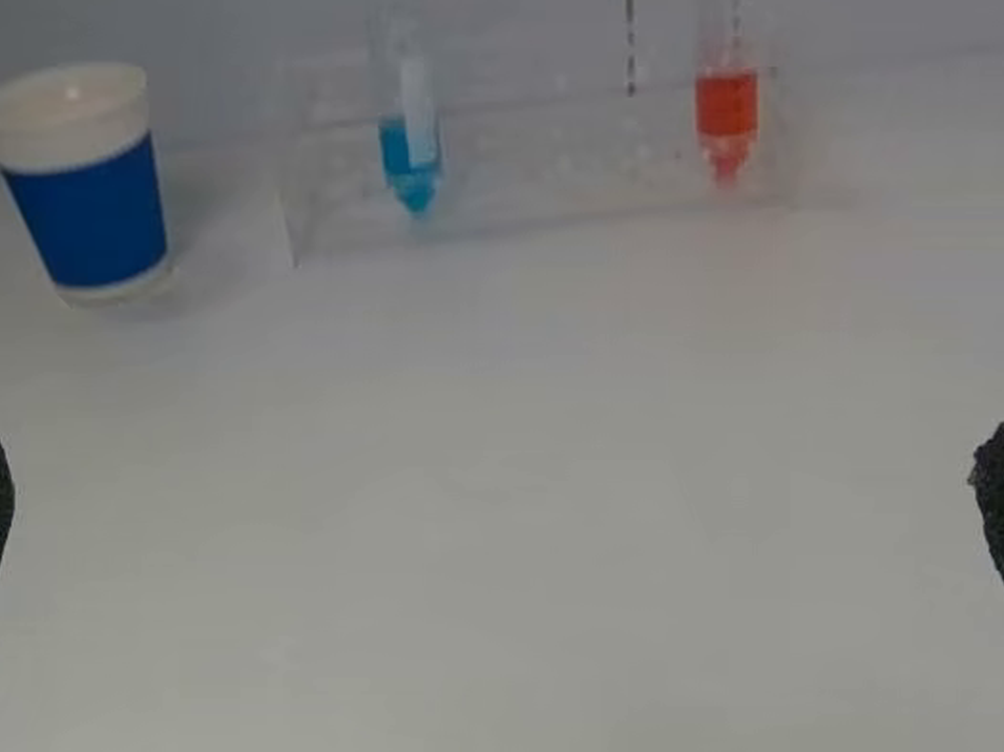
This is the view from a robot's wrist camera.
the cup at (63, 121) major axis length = 4.6 in
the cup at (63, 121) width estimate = 2.5 in
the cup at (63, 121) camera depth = 20.9 in
